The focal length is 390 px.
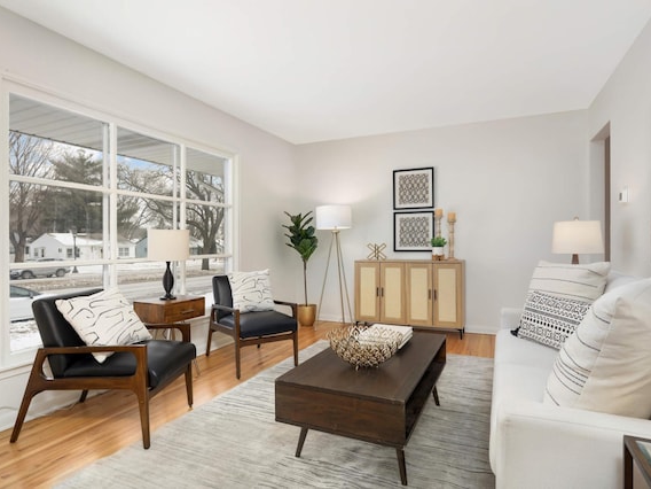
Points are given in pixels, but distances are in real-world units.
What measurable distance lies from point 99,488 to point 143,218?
2.31 m

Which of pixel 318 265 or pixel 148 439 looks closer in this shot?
pixel 148 439

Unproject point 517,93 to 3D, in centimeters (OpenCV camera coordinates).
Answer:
(190, -150, 387)

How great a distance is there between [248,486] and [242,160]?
3689 millimetres

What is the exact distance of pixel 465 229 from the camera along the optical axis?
4.89 meters

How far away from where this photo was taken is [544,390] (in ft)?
5.33

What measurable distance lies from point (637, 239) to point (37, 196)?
4217 millimetres

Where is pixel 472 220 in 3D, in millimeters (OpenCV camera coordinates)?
(1833, -293, 4856)

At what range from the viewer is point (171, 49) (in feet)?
9.65

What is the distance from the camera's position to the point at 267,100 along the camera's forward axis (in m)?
4.02

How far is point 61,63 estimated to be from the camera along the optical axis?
109 inches

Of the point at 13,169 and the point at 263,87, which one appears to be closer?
the point at 13,169

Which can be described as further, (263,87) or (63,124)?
(263,87)

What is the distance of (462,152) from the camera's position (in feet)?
16.1

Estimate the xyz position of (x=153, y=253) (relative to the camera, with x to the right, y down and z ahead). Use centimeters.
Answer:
(-140, 7, 314)

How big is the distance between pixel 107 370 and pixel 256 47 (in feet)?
7.93

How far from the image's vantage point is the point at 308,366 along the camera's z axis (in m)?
2.12

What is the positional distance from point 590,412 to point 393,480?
0.97 meters

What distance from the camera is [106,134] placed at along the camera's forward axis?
3.17 meters

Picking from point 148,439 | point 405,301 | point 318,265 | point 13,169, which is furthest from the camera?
point 318,265

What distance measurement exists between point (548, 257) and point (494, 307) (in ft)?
2.73

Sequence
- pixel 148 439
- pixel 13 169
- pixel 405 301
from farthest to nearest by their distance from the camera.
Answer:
1. pixel 405 301
2. pixel 13 169
3. pixel 148 439

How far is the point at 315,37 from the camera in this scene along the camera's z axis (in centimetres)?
279
